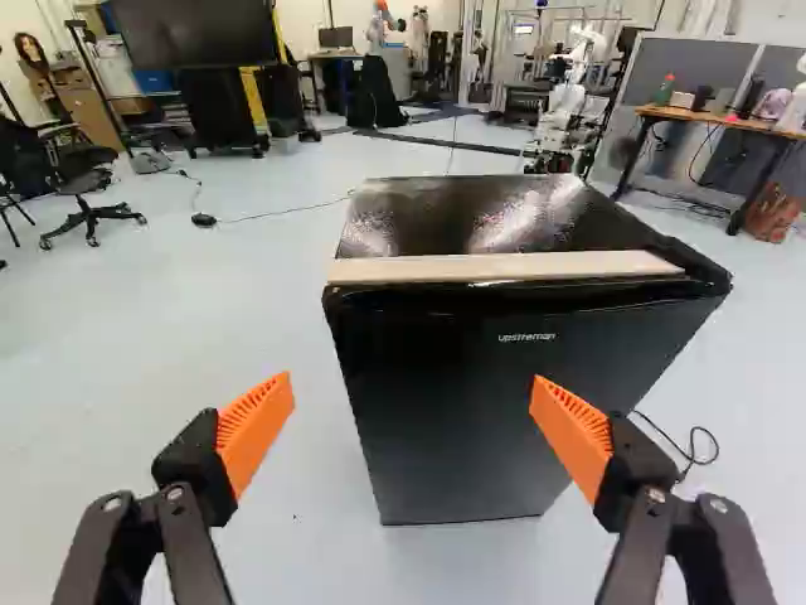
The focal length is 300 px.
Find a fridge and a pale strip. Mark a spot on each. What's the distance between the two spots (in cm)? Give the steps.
Fridge: at (460, 391), depth ≈ 43.8 cm
Pale strip: at (504, 266), depth ≈ 37.6 cm
Difference across the image ≈ 17.8 cm
Depth difference = 43.8 − 37.6 = 6.2 cm
Straight-line distance = √(difference across the image² + depth difference²) = √(17.8² + 6.2²) = 18.8 cm
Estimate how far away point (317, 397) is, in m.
1.135
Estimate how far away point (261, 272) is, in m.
1.780
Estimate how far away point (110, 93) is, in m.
3.581
